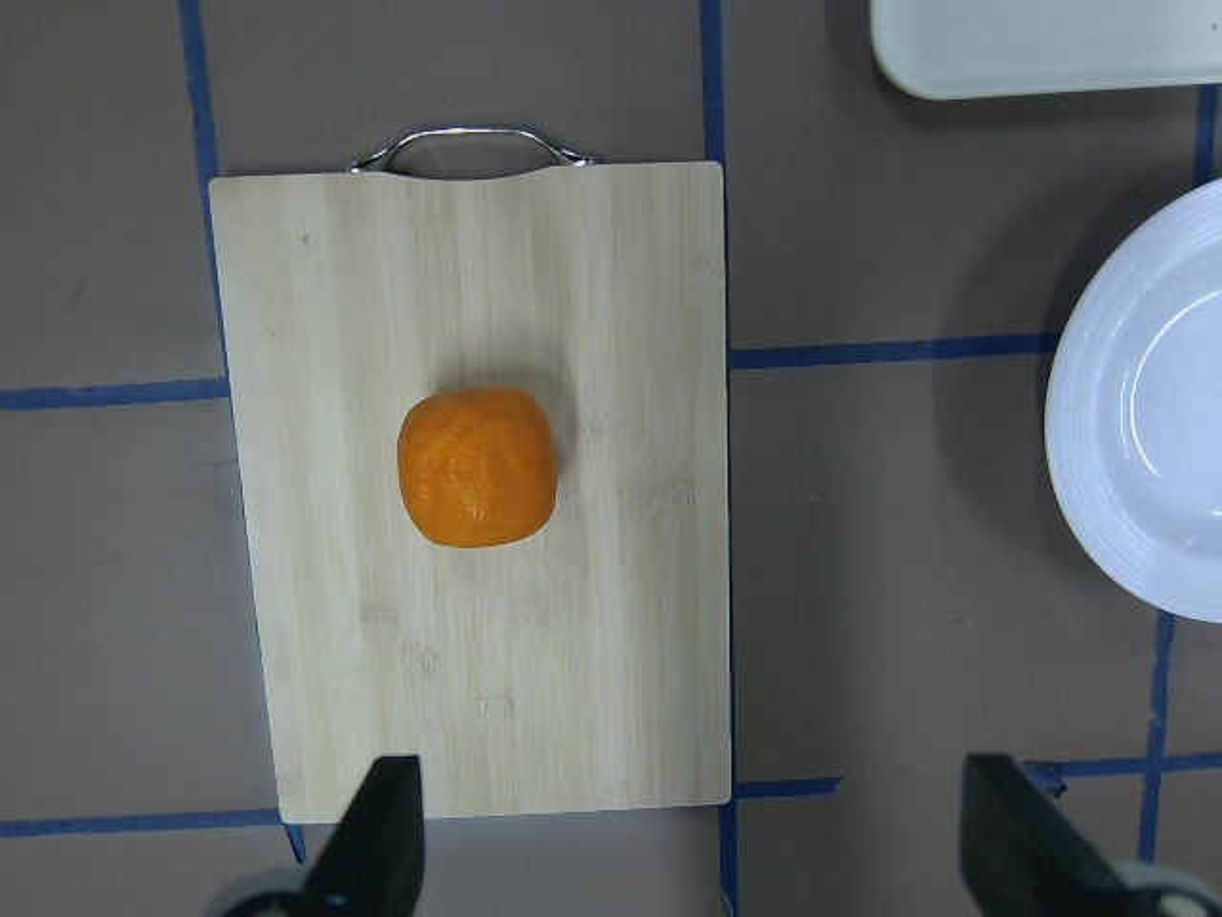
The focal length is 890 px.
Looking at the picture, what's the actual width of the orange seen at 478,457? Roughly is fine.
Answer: Around 7 centimetres, I'd say.
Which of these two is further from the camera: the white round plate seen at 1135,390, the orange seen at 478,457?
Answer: The white round plate is more distant.
